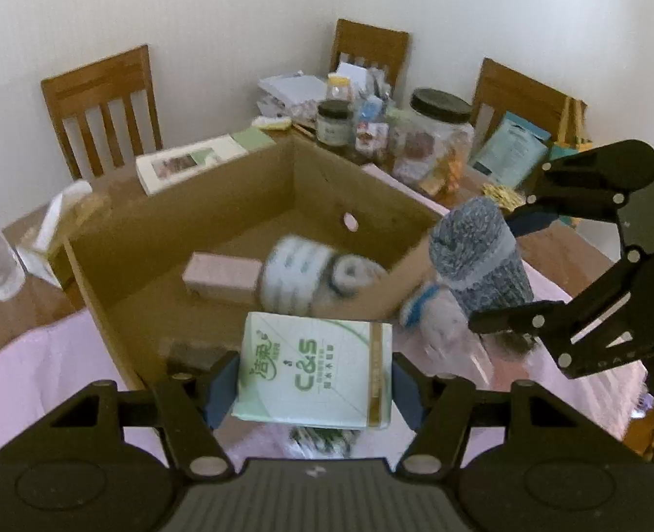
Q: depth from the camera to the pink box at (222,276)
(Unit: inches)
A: About 14.0 inches
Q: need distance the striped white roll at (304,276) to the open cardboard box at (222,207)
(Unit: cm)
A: About 16.2 centimetres
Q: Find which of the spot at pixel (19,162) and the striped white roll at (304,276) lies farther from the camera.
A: The spot at pixel (19,162)
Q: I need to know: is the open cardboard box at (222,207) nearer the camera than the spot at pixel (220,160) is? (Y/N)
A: Y
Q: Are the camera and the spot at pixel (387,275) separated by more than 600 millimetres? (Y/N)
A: N
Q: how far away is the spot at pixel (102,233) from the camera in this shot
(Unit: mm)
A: About 299 millimetres
